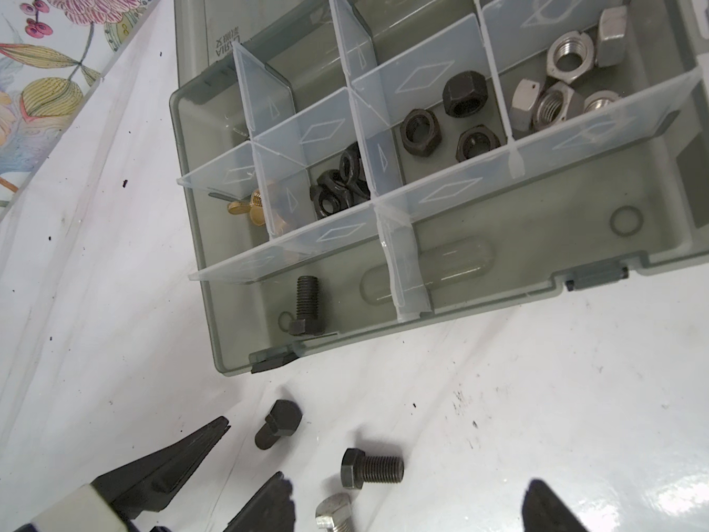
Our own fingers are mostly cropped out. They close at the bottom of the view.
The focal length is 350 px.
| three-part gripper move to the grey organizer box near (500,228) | right 5.6 cm, up 2.8 cm and forward 15.5 cm |
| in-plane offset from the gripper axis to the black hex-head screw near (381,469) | left 1.9 cm and down 11.2 cm |
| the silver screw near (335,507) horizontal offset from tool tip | left 5.2 cm |
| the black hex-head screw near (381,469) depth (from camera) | 23.8 cm |
